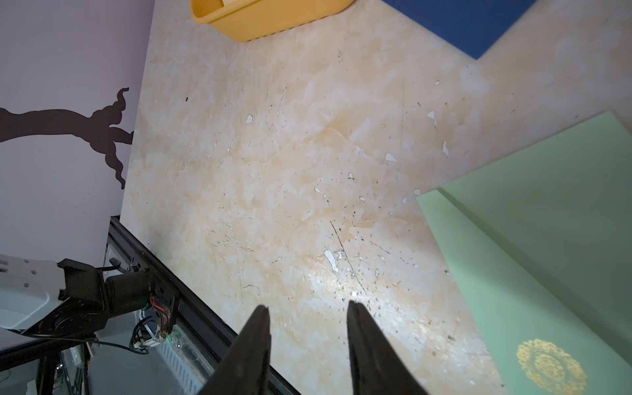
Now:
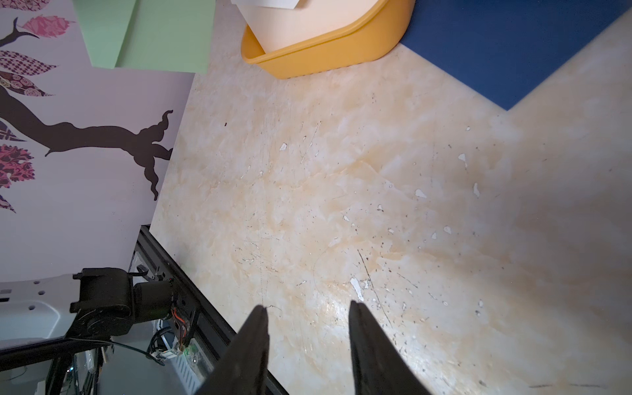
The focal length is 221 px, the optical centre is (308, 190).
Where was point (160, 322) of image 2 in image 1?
[141, 312]
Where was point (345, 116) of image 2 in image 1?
[311, 80]
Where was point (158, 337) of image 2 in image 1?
[141, 327]
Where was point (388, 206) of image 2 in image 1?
[358, 174]
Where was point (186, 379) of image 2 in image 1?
[173, 364]
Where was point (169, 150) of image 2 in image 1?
[130, 133]
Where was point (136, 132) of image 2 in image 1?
[88, 115]
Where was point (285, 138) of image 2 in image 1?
[250, 109]
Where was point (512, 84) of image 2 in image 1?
[482, 30]
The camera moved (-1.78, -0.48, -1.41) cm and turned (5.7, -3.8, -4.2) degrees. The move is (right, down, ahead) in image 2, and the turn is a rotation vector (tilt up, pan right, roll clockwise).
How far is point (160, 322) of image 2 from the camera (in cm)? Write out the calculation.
In image 1: (141, 312)
Lens distortion: small, but non-square pixels can throw off triangulation
Estimated depth ≈ 45.7 cm
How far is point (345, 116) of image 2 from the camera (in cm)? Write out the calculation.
In image 1: (311, 80)
Lens distortion: small, but non-square pixels can throw off triangulation
Estimated depth ≈ 27.4 cm
